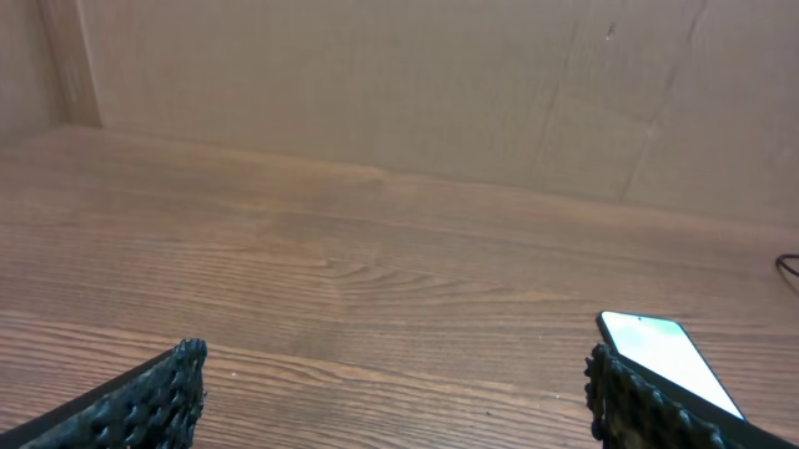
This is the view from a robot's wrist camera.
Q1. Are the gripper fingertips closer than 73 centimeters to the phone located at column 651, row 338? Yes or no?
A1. yes

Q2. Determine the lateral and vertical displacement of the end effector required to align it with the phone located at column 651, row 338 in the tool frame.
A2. right by 21.8 centimeters; down by 17.1 centimeters

